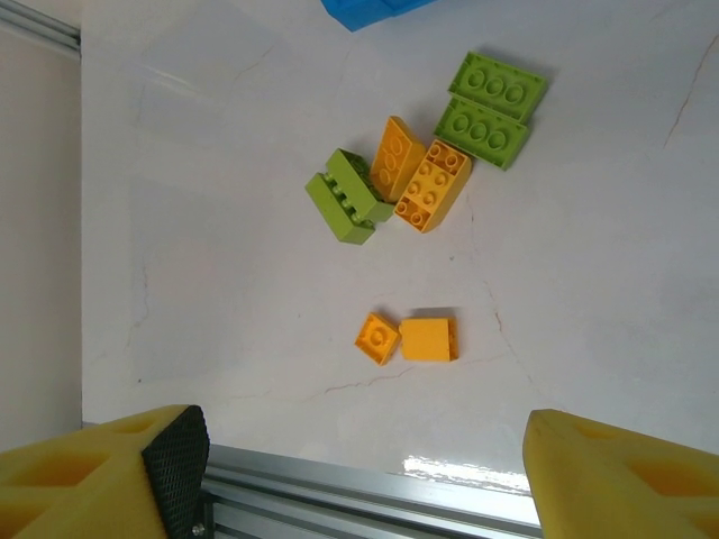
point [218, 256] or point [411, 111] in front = point [411, 111]
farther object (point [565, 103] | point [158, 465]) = point [565, 103]
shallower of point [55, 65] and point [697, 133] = point [697, 133]
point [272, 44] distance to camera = 46.3 cm
